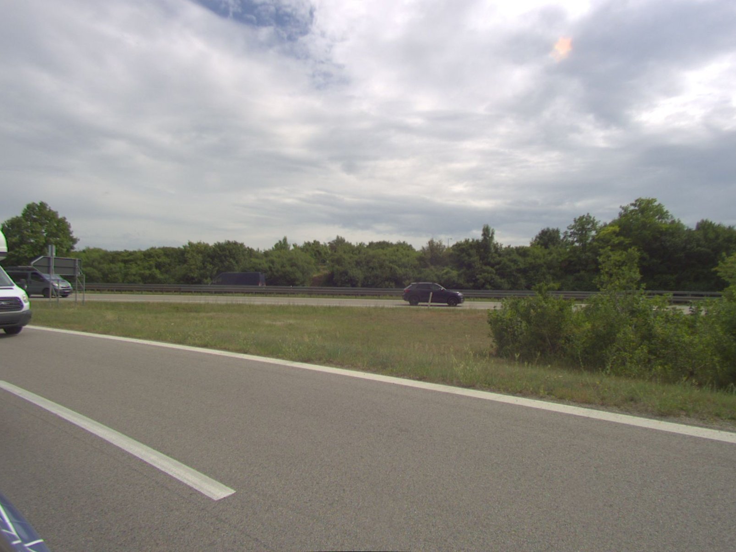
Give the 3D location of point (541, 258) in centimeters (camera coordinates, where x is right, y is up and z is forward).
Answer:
(2213, 213, 5897)

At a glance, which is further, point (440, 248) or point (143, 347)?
point (440, 248)

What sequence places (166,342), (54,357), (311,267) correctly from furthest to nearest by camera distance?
(311,267), (166,342), (54,357)

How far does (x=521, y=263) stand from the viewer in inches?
2307

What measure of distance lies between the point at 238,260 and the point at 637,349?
189 ft

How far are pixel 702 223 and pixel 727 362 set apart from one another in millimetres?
57740

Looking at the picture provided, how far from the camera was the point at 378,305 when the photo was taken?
31120 mm

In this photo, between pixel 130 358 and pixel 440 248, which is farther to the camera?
pixel 440 248

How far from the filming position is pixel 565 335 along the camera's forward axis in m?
12.9

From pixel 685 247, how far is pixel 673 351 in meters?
53.3

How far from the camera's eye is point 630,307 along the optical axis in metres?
12.7

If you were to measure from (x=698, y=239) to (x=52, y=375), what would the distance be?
65163 mm

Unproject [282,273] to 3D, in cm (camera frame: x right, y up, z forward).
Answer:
(-1095, 32, 5845)

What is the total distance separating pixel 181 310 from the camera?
27146 mm

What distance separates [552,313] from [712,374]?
3842 millimetres

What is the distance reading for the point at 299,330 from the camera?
59.0ft

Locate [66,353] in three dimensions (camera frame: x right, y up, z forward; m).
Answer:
(-6.30, -1.58, 9.46)

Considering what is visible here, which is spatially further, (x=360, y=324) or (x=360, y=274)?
(x=360, y=274)

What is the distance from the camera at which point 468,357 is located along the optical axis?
1380cm

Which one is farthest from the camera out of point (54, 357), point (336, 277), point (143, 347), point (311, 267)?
point (311, 267)

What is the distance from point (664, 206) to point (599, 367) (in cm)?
5456

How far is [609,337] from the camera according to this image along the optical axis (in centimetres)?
1201

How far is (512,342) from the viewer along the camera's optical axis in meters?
14.4
